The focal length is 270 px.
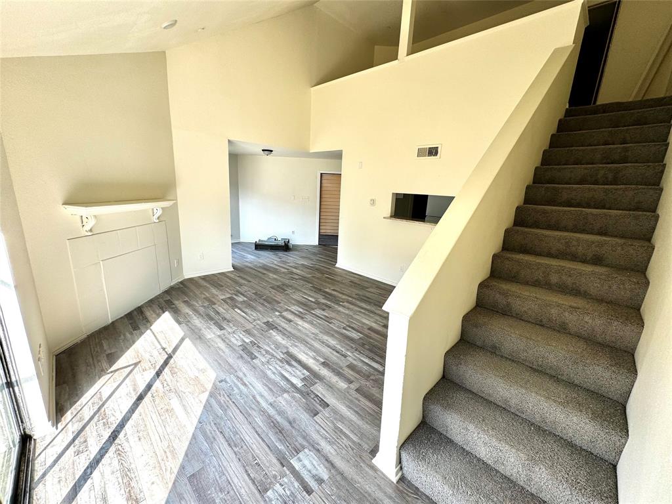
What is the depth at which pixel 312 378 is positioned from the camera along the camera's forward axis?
240 centimetres

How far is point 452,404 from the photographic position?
1572 mm

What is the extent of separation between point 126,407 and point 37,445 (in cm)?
45

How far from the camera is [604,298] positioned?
1708mm

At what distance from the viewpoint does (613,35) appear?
427 centimetres

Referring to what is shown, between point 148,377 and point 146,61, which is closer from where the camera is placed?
point 148,377

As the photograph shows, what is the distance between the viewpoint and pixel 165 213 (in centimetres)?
405

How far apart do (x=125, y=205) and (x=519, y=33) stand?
464 centimetres

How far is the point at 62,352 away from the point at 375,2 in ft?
22.3

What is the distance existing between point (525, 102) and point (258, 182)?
641 cm

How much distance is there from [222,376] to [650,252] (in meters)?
3.20

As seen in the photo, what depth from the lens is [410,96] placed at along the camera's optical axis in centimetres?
407

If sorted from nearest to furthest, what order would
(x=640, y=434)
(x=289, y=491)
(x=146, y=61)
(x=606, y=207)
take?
1. (x=640, y=434)
2. (x=289, y=491)
3. (x=606, y=207)
4. (x=146, y=61)

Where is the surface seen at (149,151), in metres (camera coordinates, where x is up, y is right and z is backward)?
(1.35, -2.49, -3.64)

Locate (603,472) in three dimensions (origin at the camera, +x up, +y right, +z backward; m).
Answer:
(-0.97, 1.18, -1.21)

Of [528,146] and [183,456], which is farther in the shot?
[528,146]

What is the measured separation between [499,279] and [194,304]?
368 cm

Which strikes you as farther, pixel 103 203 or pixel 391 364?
pixel 103 203

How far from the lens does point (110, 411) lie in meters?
1.99

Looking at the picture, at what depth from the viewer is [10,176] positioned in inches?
83.3

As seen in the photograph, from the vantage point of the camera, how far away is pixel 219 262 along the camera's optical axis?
5.11 metres

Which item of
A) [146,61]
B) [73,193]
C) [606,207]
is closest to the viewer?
[606,207]

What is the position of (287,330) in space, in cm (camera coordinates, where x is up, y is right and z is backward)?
(-92, -57, -320)
